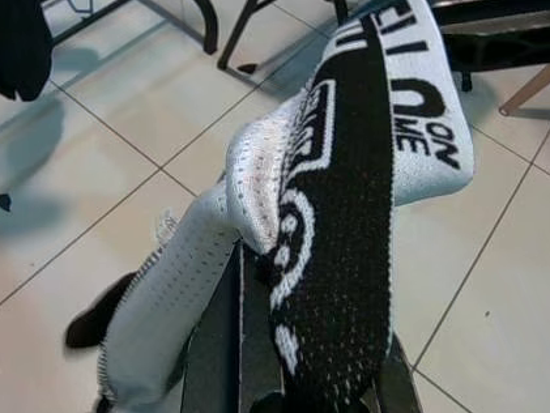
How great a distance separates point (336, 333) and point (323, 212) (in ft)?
0.059

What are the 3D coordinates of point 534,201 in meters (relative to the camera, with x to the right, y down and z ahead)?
(0.525, -0.011, 1.091)

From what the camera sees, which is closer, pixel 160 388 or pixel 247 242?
pixel 247 242

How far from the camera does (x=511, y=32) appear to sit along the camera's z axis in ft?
0.450

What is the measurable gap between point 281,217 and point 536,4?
103mm

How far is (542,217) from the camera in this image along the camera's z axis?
3.515 ft

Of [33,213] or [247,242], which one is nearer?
[247,242]

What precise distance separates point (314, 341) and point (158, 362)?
0.256 ft

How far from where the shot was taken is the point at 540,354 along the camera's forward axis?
0.915 meters

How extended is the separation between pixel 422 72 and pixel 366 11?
1.35 inches

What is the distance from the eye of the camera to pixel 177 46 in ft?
3.598

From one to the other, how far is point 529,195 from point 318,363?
1.154 meters

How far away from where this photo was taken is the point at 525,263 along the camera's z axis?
1009 millimetres

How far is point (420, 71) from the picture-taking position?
0.122 meters

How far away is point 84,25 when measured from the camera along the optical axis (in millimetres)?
1029

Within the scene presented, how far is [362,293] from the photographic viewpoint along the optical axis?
68mm

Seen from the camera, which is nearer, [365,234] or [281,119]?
[365,234]

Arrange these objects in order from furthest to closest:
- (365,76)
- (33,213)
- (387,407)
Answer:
(33,213)
(365,76)
(387,407)

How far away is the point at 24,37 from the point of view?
25.53 inches

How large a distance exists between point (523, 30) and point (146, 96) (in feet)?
3.120

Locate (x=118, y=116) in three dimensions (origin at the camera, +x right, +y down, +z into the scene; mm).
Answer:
(-298, -171, 980)

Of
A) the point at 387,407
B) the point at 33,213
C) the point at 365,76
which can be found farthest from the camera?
the point at 33,213

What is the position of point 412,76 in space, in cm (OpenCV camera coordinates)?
(3.1, -3.0, 12.0)
